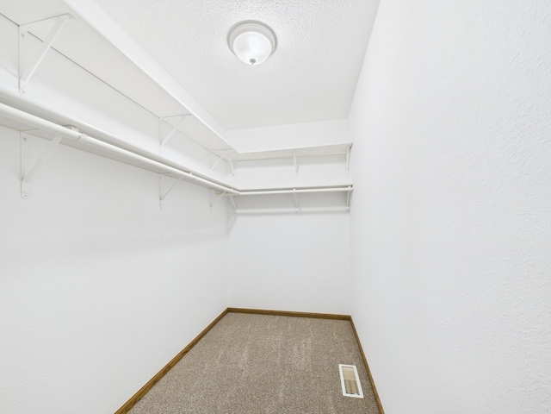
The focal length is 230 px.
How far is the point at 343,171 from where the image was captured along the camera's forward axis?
9.61 feet

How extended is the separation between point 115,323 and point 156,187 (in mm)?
979

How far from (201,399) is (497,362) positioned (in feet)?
6.02

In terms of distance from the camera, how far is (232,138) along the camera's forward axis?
10.6ft

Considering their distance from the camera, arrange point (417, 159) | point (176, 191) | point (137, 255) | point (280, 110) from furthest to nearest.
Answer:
1. point (280, 110)
2. point (176, 191)
3. point (137, 255)
4. point (417, 159)

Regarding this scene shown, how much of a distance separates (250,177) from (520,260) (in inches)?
116

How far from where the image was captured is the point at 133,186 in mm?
1623

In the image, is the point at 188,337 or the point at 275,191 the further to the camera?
the point at 275,191

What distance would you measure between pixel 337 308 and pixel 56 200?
2.89 metres

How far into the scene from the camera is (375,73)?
1.43 m

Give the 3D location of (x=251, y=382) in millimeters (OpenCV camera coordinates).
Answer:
(-184, 1362, 1786)

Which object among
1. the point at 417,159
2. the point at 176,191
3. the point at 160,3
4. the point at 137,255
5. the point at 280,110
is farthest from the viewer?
the point at 280,110

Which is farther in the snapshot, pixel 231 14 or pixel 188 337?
pixel 188 337

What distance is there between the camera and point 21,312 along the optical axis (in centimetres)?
101

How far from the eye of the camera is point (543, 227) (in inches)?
14.6

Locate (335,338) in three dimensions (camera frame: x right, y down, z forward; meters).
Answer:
(0.63, 1.38, 2.42)

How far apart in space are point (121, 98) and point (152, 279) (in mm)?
1311

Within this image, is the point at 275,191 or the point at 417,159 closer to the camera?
the point at 417,159

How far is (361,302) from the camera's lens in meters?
2.11

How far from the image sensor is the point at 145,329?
5.60 ft

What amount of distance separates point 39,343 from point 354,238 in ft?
7.93

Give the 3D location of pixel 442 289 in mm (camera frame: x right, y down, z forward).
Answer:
(498, 246, 688)

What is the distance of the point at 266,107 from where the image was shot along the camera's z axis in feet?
8.55
